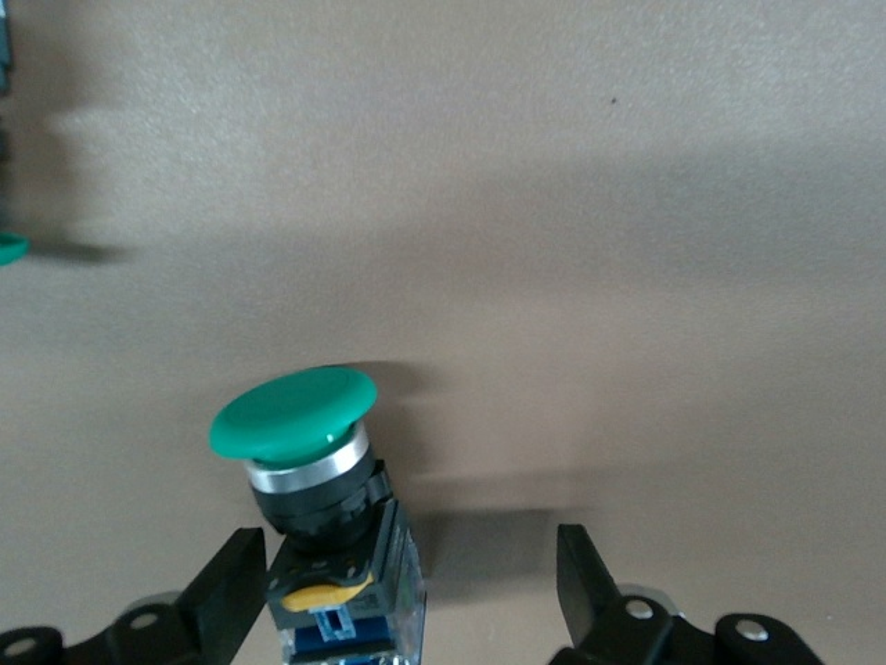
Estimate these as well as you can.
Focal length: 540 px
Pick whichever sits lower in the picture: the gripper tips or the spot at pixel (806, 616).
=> The spot at pixel (806, 616).
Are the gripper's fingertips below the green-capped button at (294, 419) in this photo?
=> Yes.
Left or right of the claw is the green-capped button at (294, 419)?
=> Left.
